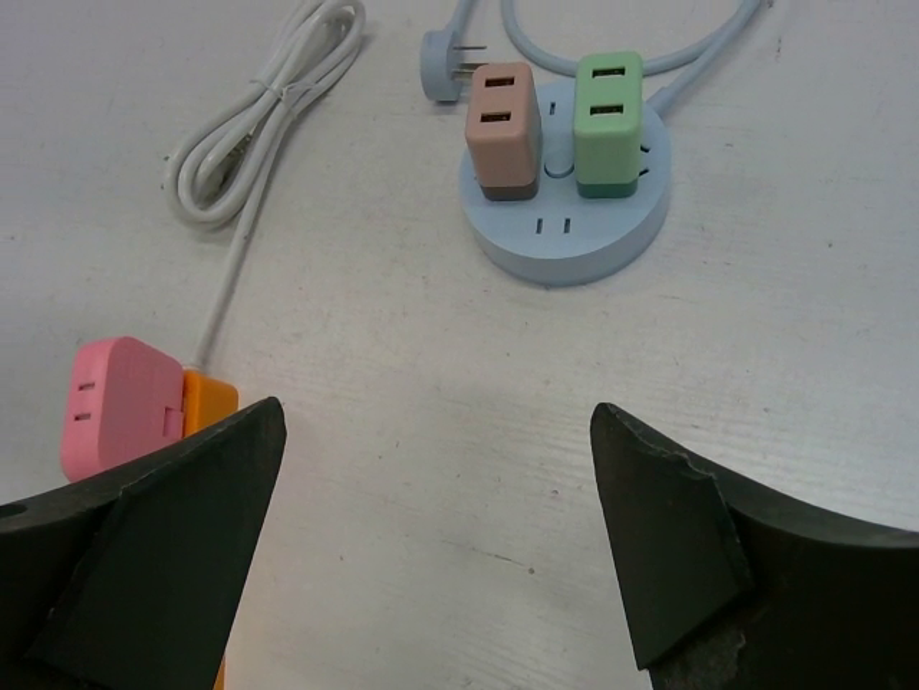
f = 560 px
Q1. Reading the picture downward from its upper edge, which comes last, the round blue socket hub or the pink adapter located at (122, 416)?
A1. The pink adapter

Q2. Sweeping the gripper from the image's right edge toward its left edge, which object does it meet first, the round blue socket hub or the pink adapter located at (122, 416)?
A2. The round blue socket hub

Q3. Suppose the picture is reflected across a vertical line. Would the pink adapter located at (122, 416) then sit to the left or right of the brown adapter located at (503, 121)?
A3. Right

